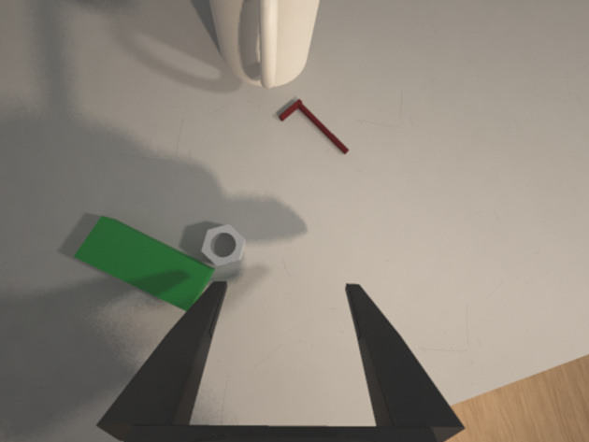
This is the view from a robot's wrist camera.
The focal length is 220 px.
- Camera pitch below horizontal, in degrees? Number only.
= 78
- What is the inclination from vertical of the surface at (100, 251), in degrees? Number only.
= 90
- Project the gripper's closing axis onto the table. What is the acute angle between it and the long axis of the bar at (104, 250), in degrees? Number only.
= 25
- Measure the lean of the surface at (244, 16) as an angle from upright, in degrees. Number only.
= 0
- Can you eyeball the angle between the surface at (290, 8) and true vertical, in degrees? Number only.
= 0
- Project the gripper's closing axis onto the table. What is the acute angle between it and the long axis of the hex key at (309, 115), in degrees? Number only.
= 44
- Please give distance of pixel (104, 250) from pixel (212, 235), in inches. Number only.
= 2.7
